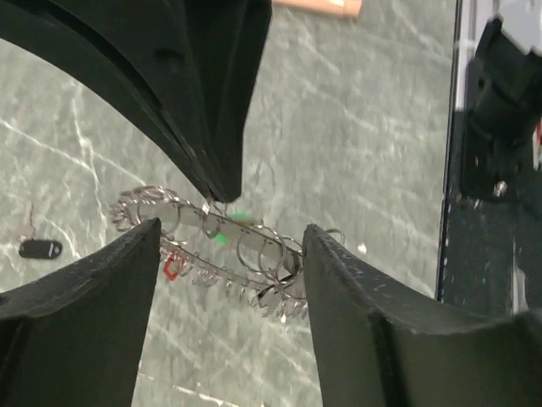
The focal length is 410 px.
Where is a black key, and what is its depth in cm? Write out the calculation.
Pixel: (39, 249)
Edges: (19, 249), (62, 249)
Size in pixels = 62 - 19 = 43 px
Physical size: about 5.0 cm
Depth = focal length * physical size / size in pixels = 410 * 5.0 / 43 = 47.7 cm
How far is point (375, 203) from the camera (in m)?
0.436
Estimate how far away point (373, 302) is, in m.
0.078
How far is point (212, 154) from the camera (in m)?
0.144
